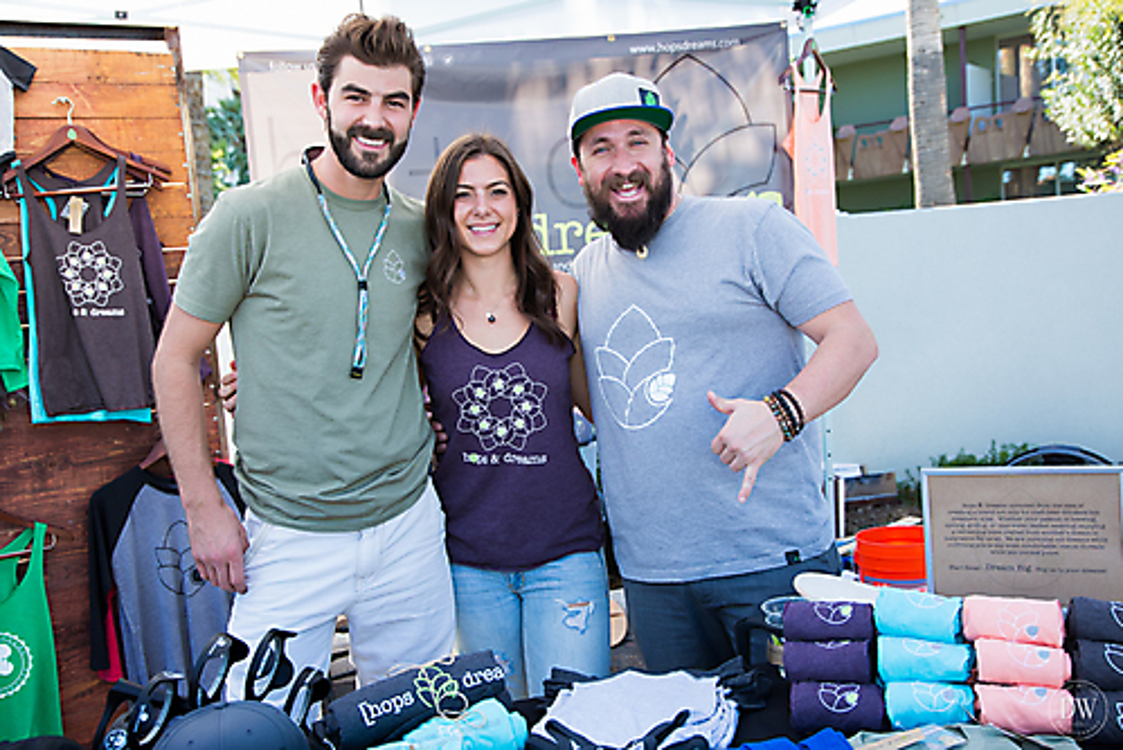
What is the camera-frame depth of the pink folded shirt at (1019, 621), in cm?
121.4
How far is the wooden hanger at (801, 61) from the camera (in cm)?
397.9
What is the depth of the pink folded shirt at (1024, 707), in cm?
114.3
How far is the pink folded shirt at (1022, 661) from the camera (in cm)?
117.0
